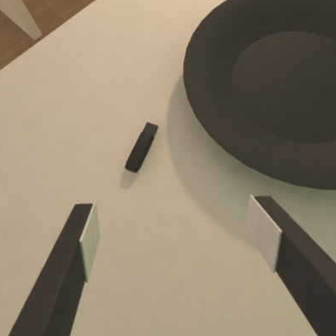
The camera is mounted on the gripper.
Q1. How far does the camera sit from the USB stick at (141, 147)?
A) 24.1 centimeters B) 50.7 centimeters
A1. A)

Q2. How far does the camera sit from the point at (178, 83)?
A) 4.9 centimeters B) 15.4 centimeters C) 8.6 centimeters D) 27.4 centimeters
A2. D)

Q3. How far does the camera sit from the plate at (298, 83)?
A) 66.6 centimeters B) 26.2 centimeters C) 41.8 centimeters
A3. B)

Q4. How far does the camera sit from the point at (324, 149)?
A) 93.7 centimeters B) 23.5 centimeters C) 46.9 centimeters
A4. B)

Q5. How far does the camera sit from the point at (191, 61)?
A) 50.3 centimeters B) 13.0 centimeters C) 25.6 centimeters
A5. C)

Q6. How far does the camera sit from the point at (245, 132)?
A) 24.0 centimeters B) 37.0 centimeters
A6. A)

